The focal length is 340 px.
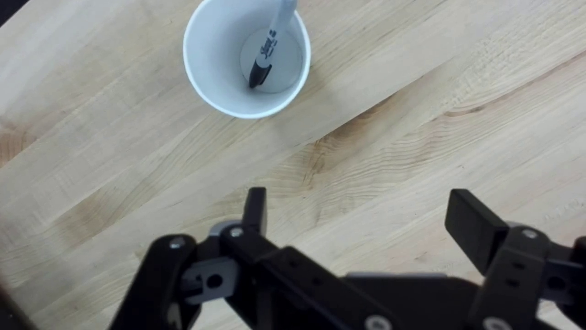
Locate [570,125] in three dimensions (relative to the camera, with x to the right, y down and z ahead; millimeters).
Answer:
(260, -38, 317)

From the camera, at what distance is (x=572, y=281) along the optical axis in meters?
0.11

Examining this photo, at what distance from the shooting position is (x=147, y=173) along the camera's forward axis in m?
0.38

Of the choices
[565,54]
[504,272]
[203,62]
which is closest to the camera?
[504,272]

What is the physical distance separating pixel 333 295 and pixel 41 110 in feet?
1.39

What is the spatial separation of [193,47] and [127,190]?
0.725ft

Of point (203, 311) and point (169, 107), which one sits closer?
point (169, 107)

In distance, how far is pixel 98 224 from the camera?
0.40 metres

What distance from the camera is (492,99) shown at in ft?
1.05

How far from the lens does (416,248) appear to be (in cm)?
36.6

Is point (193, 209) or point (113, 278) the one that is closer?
point (193, 209)

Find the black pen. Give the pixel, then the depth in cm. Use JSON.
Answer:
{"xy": [271, 46], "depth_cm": 24.6}

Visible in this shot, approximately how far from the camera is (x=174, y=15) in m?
0.33

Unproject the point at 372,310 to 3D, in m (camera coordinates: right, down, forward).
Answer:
(0.017, 0.031, 0.072)

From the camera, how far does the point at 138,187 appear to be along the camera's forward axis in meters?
0.38

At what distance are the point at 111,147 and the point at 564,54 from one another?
18.13 inches

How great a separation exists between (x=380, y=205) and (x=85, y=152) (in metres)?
0.33

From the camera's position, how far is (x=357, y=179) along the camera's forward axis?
353 millimetres
